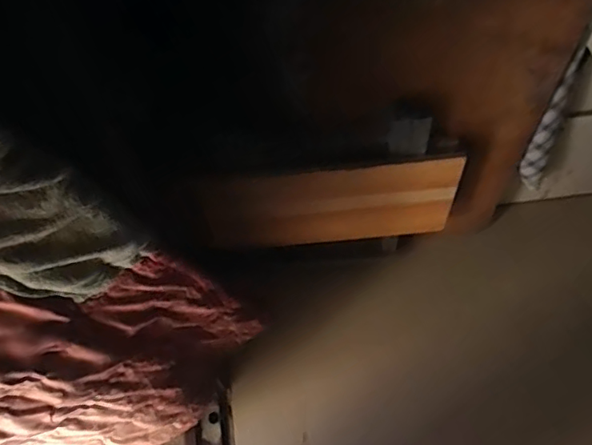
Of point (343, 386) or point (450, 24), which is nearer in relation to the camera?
point (450, 24)

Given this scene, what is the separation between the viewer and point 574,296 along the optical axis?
1.615 meters

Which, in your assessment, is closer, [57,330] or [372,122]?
[57,330]

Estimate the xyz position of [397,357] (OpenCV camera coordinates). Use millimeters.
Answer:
(266, 354, 1471)

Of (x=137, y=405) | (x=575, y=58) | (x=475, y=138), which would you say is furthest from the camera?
(x=475, y=138)

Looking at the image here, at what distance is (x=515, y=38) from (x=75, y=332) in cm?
90.0

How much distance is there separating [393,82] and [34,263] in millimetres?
767

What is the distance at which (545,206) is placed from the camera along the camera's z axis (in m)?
1.672

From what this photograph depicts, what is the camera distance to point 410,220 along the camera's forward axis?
1.401m

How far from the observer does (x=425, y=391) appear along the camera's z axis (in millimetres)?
1426

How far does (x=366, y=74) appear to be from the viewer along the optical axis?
1085 mm

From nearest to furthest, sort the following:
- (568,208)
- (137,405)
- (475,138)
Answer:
(137,405) → (475,138) → (568,208)

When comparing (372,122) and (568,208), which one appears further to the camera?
(568,208)

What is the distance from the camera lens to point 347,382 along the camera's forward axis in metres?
1.450

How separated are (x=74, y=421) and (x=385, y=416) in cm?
80.3

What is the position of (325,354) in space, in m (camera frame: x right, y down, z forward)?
(0.077, 0.350, 1.479)

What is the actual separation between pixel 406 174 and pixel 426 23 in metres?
0.351

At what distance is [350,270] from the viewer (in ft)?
5.107

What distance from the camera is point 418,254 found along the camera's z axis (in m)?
1.554

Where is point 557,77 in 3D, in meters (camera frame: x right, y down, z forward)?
(0.532, -0.296, 1.141)

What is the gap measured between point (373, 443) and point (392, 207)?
0.580m

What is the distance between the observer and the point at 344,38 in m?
1.026

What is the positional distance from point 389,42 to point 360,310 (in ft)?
2.472
